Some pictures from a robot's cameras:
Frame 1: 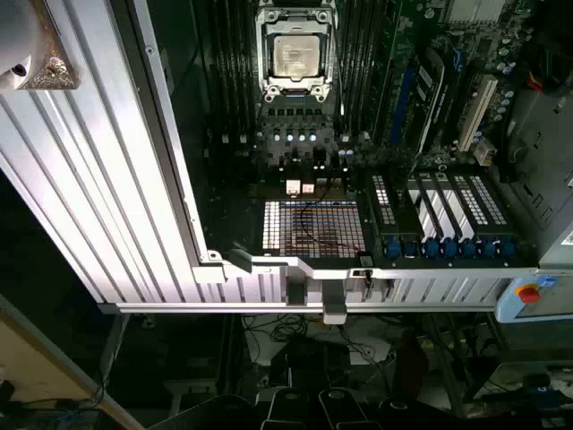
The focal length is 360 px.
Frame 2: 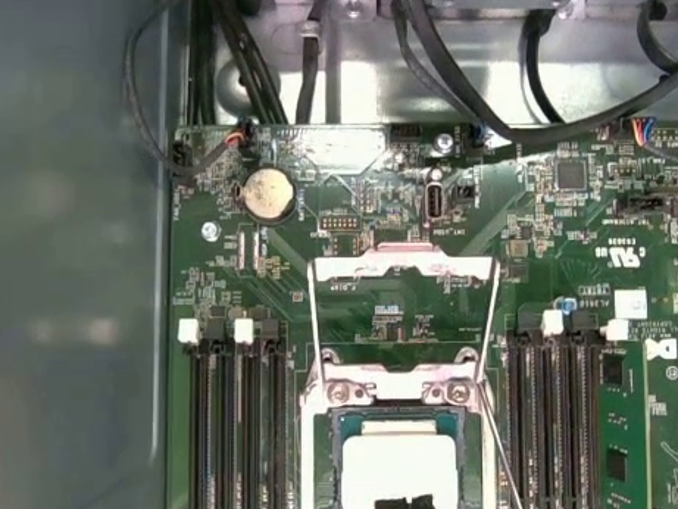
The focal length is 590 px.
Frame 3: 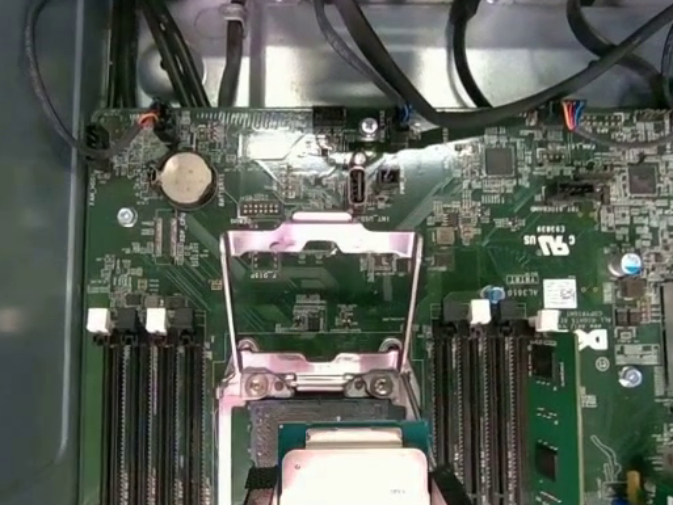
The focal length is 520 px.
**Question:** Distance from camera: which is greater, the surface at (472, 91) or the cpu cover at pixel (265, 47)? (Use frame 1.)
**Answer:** surface at (472, 91)

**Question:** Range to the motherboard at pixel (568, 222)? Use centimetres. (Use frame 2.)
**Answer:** 23.3

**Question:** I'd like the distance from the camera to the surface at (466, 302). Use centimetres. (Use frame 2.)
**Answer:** 23.1

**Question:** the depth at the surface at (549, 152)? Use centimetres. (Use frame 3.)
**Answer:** 21.2

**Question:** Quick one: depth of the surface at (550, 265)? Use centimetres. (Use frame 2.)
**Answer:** 23.1

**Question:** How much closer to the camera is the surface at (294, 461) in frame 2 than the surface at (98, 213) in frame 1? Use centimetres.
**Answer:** 28.5

